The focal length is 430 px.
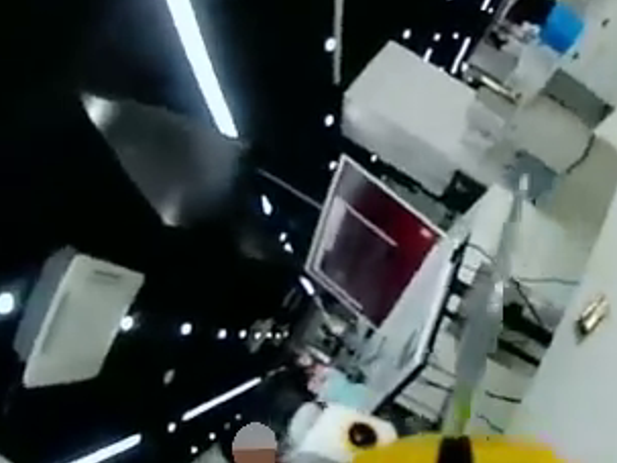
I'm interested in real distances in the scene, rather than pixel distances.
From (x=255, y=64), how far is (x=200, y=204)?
2780mm

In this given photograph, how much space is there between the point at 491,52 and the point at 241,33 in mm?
3045

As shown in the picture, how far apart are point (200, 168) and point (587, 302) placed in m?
0.65

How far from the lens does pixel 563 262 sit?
185.8 cm

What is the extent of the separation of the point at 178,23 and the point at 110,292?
1782 millimetres

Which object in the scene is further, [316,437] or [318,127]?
[318,127]

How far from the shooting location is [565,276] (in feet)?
6.05

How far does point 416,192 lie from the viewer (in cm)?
489.7

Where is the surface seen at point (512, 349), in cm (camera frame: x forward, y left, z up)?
(162.5, -85.5, -51.9)

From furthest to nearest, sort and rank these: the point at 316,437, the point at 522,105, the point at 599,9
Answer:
the point at 522,105
the point at 599,9
the point at 316,437

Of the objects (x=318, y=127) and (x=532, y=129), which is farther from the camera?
(x=318, y=127)

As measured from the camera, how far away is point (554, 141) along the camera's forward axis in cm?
322.6

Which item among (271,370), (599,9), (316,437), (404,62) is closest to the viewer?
(316,437)

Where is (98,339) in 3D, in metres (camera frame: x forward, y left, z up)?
(2.872, 1.649, -0.757)

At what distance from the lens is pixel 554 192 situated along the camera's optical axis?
11.434 feet

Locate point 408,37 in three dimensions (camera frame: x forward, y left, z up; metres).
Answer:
(4.783, -1.096, 2.405)

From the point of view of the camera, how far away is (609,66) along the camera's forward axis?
2139 mm

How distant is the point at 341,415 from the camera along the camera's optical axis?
283mm

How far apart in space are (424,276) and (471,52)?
4.73 metres

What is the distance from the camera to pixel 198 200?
86.9 cm

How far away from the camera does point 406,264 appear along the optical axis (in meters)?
0.76

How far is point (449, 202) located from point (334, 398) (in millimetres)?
4288

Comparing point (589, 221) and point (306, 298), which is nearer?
point (589, 221)
